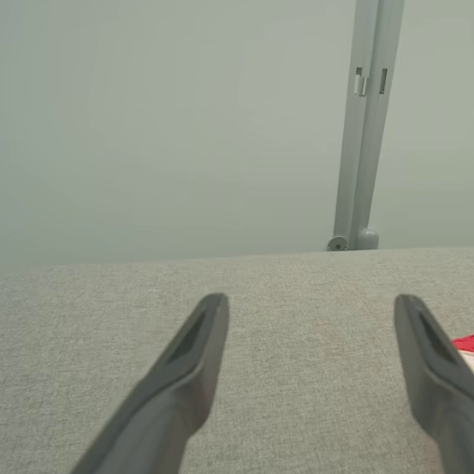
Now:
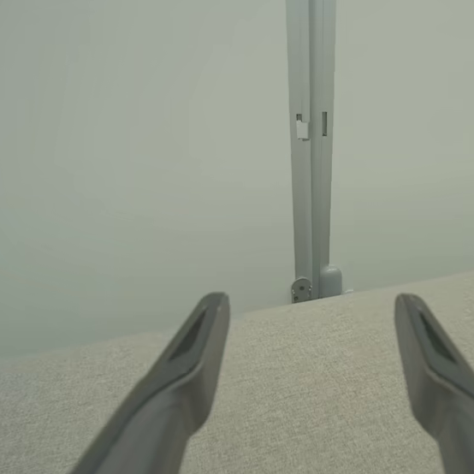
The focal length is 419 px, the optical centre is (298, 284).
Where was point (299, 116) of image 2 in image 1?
[359, 70]
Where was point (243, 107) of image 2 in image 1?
[304, 54]
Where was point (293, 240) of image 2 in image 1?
[336, 198]
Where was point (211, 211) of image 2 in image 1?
[260, 158]
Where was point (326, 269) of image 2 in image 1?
[364, 231]
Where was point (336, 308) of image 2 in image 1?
[377, 258]
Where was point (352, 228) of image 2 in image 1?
[396, 193]
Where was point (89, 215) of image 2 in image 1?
[143, 148]
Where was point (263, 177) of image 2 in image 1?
[315, 129]
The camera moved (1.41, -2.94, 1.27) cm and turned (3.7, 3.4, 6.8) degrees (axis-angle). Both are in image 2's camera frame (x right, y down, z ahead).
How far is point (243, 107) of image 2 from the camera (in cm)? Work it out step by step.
Match in image 1: (304, 54)
Lens distortion: small
Without the rotation = (304, 54) rotated by (-3.7, -3.4, -6.8) degrees = (254, 90)
Parallax in y = 90 - 107 = -17 px
Pixels from centre = 90 - 284 = -194 px
Depth = (focal length * move down - pixels from centre * move ahead) / parallax = (419 * (-2.94) - (-194) * 1.27) / (-17) = (-1231.86 - (-246.38)) / (-17) = -985.48 / (-17) = 58.0 cm
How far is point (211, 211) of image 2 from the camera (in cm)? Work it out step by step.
Match in image 1: (260, 158)
Lens distortion: small
Without the rotation = (260, 158) rotated by (-3.7, -3.4, -6.8) degrees = (223, 193)
Parallax in y = 193 - 211 = -18 px
Pixels from centre = 193 - 284 = -91 px
Depth = (focal length * move down - pixels from centre * move ahead) / parallax = (419 * (-2.94) - (-91) * 1.27) / (-18) = (-1231.86 - (-115.57)) / (-18) = -1116.29 / (-18) = 62.0 cm
